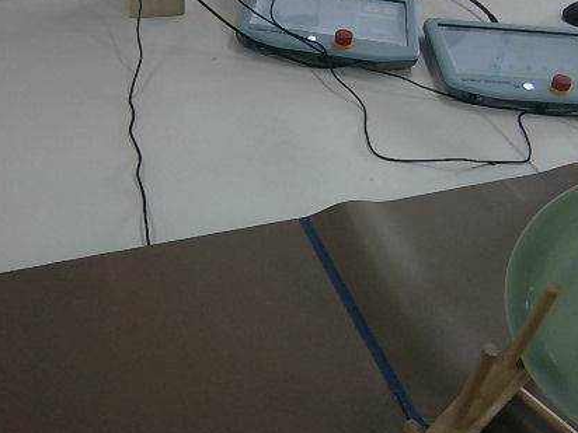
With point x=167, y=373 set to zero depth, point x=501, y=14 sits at 73.2 cm.
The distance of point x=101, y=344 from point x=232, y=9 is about 75.0 cm.
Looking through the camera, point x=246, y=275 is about 58.4 cm away.
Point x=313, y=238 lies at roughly 62.4 cm from the camera.
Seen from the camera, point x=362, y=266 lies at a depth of 60.5 cm.
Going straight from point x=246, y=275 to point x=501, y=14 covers 90.4 cm.
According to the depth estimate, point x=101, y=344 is 51.8 cm from the camera.
